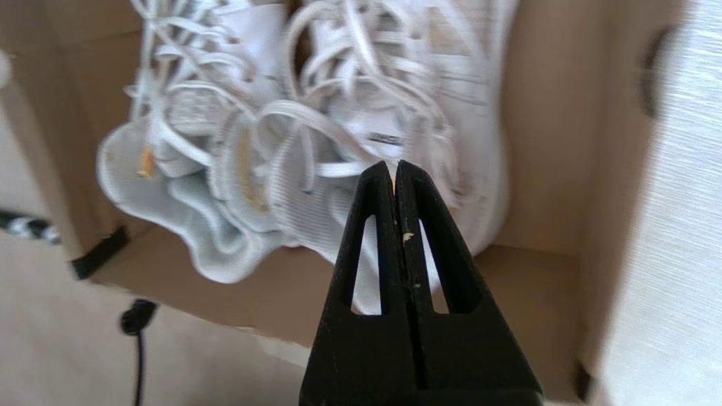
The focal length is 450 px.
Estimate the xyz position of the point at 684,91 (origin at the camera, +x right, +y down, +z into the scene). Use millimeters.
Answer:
(163, -56, 224)

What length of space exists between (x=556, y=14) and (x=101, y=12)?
10.34 inches

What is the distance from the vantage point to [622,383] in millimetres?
340

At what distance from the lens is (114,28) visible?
0.903ft

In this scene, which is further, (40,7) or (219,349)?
(219,349)

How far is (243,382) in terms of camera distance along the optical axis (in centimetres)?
54.3

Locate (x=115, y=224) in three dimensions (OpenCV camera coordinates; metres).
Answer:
(-0.172, 0.015, 0.311)

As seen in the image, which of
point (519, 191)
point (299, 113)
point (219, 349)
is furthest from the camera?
point (219, 349)

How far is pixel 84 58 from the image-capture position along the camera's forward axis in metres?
0.269

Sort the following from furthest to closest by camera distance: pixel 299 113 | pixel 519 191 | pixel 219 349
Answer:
pixel 219 349 → pixel 519 191 → pixel 299 113

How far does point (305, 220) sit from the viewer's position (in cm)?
20.2

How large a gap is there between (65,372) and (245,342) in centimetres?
46.0

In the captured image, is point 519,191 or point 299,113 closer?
point 299,113

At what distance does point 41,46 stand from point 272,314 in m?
0.206

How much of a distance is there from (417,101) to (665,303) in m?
0.226

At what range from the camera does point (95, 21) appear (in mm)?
267

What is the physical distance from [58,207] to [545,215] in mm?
309

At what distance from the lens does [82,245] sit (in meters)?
0.297

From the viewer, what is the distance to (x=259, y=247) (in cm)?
23.3

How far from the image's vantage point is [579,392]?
0.645ft

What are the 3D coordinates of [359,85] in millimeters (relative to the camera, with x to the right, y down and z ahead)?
(-1, -57, 216)

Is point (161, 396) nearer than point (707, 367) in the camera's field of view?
No

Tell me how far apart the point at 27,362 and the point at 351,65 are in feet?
2.922
